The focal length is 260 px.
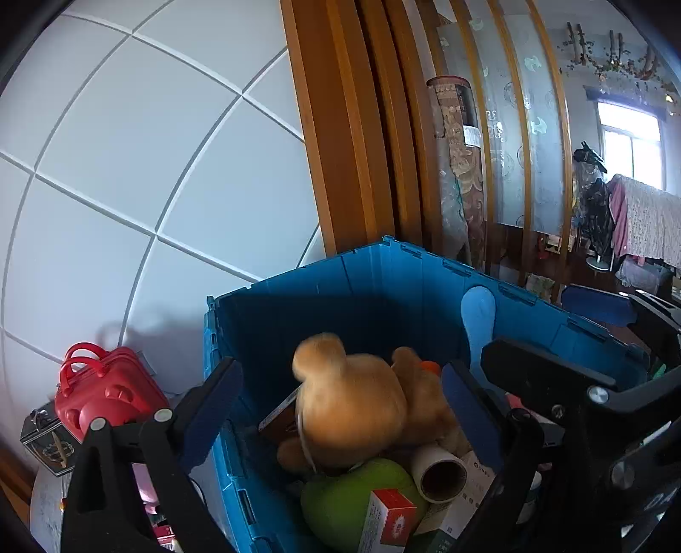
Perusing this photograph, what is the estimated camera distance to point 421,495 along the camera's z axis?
5.97 inches

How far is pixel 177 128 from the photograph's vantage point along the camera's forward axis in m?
0.43

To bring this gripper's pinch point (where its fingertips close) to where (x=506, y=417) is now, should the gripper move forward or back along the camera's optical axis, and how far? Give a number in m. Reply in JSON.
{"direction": "back", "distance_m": 0.065}

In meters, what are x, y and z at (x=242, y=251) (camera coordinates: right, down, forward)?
(-0.245, -0.093, 0.631)

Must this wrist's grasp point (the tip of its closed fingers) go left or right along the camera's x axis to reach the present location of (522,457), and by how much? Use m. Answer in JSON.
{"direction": "right", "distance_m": 0.053}

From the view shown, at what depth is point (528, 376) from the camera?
0.06 meters

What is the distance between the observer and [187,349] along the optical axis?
0.59 meters

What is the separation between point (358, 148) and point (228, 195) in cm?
35.0

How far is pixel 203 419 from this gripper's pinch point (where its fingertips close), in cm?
7.4

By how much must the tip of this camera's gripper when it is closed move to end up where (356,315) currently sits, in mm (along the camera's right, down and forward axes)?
(39, 27, 441)

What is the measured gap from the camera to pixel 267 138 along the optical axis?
579 mm

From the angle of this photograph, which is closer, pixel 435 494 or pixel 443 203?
pixel 435 494

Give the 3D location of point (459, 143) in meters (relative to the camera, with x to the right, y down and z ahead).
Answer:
(0.477, -0.571, 0.845)

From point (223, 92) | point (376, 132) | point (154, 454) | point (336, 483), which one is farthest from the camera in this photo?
point (376, 132)

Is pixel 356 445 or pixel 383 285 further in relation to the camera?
pixel 383 285

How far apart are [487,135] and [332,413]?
1.26 m

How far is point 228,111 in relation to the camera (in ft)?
1.62

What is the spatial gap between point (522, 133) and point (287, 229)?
1.06 metres

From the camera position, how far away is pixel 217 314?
0.38 meters

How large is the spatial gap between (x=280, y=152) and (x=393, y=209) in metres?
0.38

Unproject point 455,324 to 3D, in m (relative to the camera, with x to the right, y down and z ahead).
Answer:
(0.195, 0.062, 0.407)

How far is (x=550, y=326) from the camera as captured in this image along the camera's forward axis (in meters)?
0.24

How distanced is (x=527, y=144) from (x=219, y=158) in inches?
45.90

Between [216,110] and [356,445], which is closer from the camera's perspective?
[356,445]

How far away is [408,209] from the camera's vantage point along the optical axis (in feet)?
2.52

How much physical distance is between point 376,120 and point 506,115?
2.604 ft

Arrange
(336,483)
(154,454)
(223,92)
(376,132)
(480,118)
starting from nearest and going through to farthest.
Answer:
(154,454)
(336,483)
(223,92)
(376,132)
(480,118)
